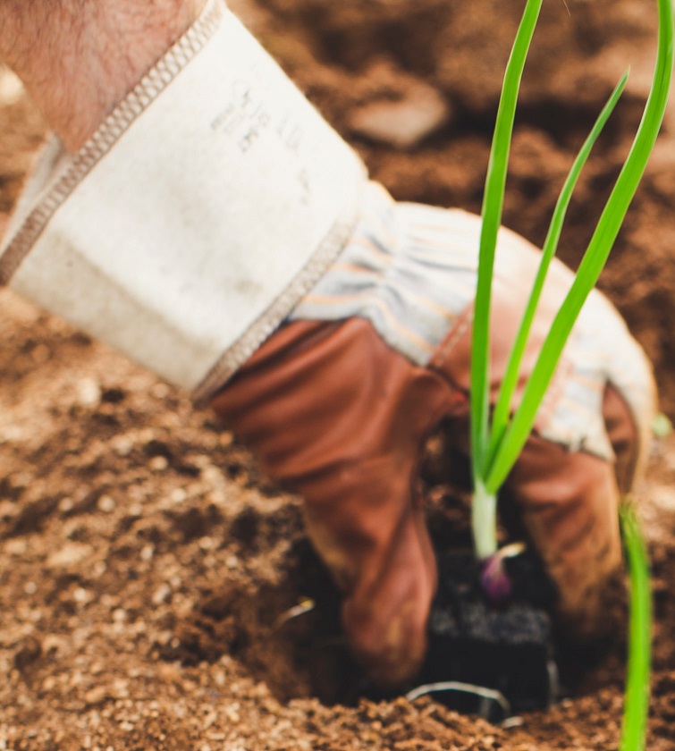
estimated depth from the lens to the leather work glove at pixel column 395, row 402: 14.9 inches
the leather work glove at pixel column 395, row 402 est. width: 5.0 inches
